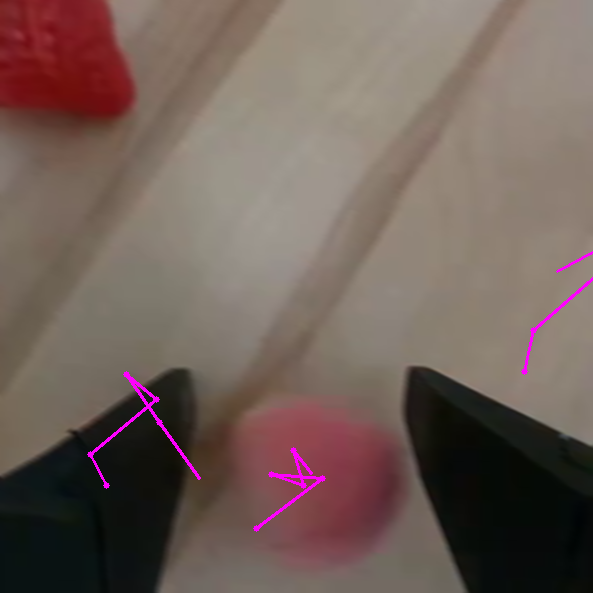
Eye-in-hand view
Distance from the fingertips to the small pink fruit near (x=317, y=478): 2 centimetres.
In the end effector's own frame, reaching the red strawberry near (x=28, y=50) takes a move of 4 centimetres to the left, 6 centimetres up and 0 centimetres back.
